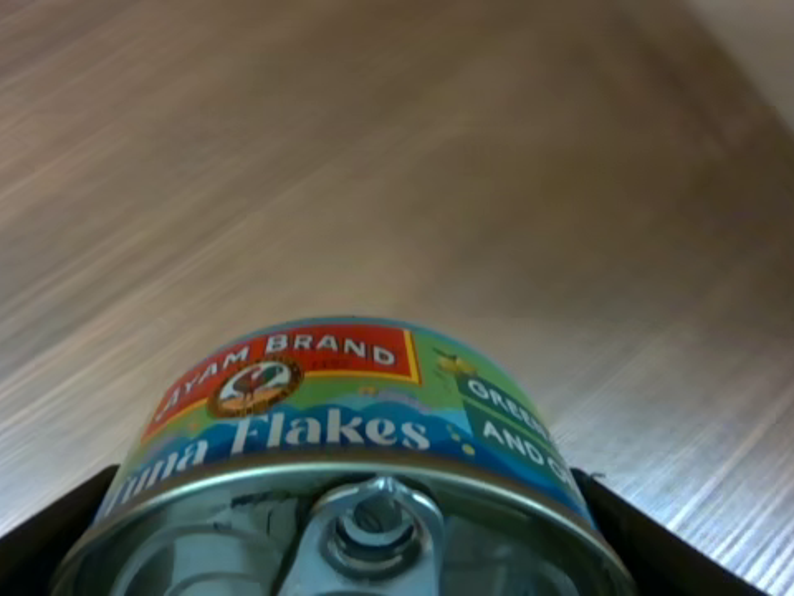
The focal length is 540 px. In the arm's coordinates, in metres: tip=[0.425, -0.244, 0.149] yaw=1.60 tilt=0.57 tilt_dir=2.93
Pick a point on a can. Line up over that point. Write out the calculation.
Can: at (343, 469)
Spot straight below the gripper: (346, 493)
Offset right in the image ~ -0.006 m
Offset up in the image ~ 0.011 m
Image right, in the arm's axes = (cos(yaw), sin(yaw)) = (cos(1.60), sin(1.60)) = (-0.029, 1.000)
Image up, in the arm's axes = (-sin(yaw), cos(yaw)) = (-1.000, -0.029)
Move = offset right * image right + offset up * image up = -0.006 * (-0.029, 1.000) + 0.011 * (-1.000, -0.029) = (-0.011, -0.006) m
Goal = tip + move = (0.425, -0.244) + (-0.011, -0.006) = (0.414, -0.250) m
Length of the move = sqrt((-0.011)**2 + (-0.006)**2) = 0.013 m
Lined up before the move (within 0.02 m)? 0.013 < 0.02, so yes
